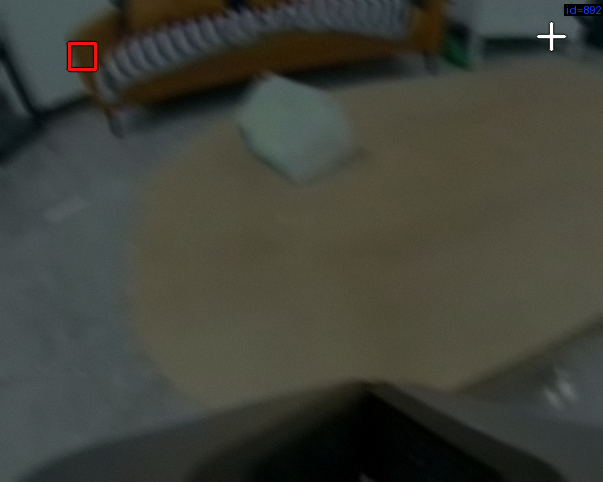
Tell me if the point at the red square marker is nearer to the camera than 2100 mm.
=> yes
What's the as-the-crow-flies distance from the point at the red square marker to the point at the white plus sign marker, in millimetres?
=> about 2663 mm
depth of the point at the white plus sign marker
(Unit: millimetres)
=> about 1525 mm
